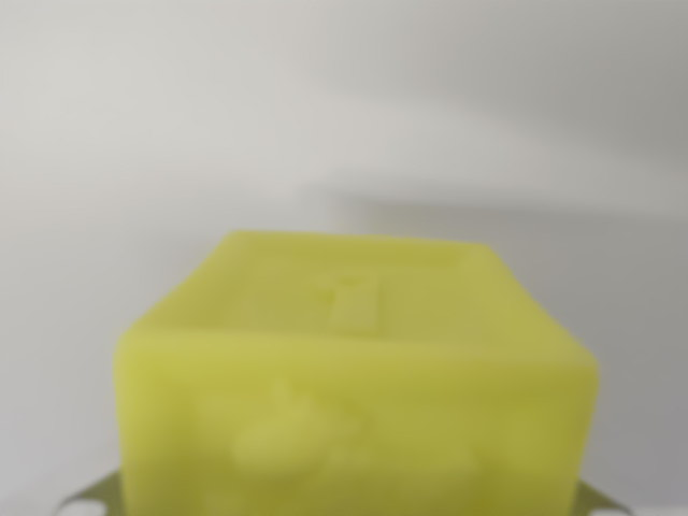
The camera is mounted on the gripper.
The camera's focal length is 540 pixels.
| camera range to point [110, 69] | 0.136 meters |
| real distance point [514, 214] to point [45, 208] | 0.125 meters |
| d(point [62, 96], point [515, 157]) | 0.116 meters |
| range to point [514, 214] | 0.146 meters |
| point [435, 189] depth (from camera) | 0.144 meters |
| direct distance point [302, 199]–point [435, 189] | 0.035 meters |
